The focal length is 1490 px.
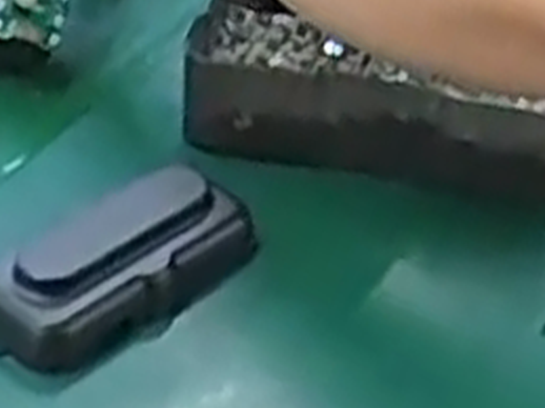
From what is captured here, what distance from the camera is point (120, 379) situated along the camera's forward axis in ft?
1.688

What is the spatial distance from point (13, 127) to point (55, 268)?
0.153 m

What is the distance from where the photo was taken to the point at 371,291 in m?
0.580

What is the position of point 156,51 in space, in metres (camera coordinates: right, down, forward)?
(-0.054, -0.072, 0.699)

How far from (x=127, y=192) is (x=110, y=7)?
7.97 inches

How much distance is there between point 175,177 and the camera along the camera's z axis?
0.559m

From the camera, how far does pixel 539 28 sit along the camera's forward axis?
49.2 cm

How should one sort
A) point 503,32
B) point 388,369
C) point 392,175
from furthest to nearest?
point 392,175 → point 388,369 → point 503,32

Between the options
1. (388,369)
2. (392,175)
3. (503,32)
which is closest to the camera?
(503,32)

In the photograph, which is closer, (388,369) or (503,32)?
(503,32)

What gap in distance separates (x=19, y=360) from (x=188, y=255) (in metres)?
0.070

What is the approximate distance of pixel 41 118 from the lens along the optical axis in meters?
0.650

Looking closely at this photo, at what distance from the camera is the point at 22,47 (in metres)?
0.651

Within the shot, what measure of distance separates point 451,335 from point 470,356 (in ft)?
0.042

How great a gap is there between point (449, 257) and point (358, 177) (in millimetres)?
51

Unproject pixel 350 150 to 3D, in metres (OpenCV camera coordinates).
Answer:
(0.032, -0.022, 0.607)

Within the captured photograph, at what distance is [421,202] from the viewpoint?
607mm

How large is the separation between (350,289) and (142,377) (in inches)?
4.03

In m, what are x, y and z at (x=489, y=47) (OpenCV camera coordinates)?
(0.075, -0.054, 0.509)

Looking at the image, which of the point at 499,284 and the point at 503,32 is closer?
the point at 503,32

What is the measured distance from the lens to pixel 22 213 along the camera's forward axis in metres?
0.546

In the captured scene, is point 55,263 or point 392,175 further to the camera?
point 392,175

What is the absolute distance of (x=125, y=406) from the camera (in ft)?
1.657
